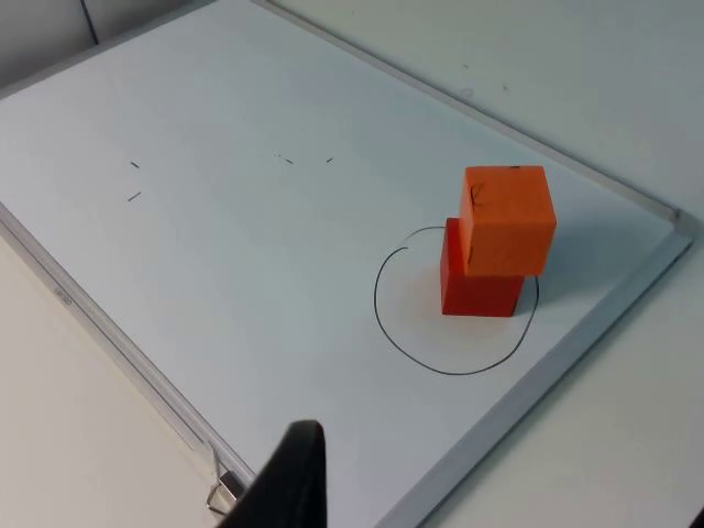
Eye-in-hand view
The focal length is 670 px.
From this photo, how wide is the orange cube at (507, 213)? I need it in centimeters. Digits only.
6.1
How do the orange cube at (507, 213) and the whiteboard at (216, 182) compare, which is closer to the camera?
orange cube
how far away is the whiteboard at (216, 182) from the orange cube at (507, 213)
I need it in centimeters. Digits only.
28.2
